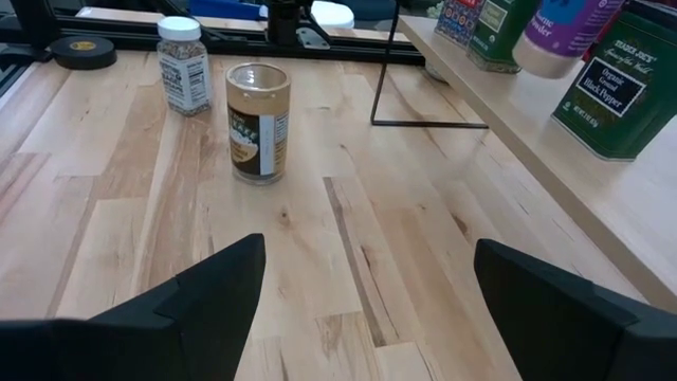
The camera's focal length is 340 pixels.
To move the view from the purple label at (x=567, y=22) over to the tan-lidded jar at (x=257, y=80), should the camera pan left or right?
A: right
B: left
B
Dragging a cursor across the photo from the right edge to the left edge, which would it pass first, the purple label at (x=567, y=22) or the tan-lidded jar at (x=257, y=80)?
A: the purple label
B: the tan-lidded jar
A
